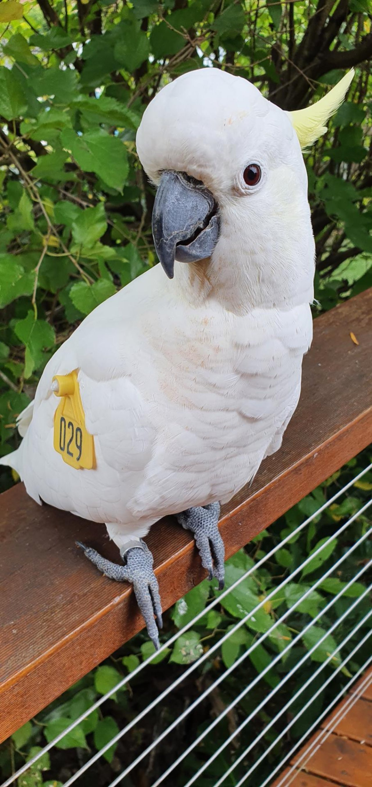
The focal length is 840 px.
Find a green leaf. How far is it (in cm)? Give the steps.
Position in the image: (34, 340)
Edge pixels: (30, 376), (32, 312)
Size in pixels = √((32 - 30)² + (376 - 312)²) = 64 px
Real size ≈ 4.9 cm
Distance = focal length × real size / size in pixels = 840 × 4.9 / 64 = 64.3 cm
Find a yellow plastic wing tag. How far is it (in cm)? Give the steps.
Position in the image: (72, 424)
Edge pixels: (63, 375), (80, 467)
Size in pixels = √((80 - 63)² + (467 - 375)²) = 94 px
Real size ≈ 6.2 cm
Distance = focal length × real size / size in pixels = 840 × 6.2 / 94 = 55.4 cm
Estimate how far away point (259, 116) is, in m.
0.437
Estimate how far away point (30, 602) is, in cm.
56.2
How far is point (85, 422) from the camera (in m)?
0.533
